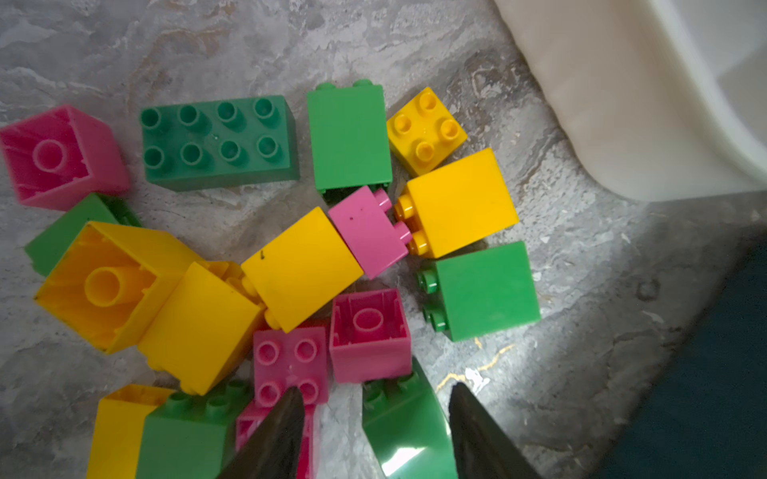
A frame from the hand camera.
[request] what depth is the yellow lego at (454, 206) at
A: 0.110 m B: 0.211 m C: 0.779 m D: 0.406 m
[reply] A
[request] Give me the width of the small yellow square plastic brick at (305, 266), please.
A: 0.057 m B: 0.039 m C: 0.026 m
[reply] B
[request] Can you measure the pink lego at (60, 147) to the yellow lego at (454, 206)?
A: 0.287 m B: 0.170 m
[reply] B
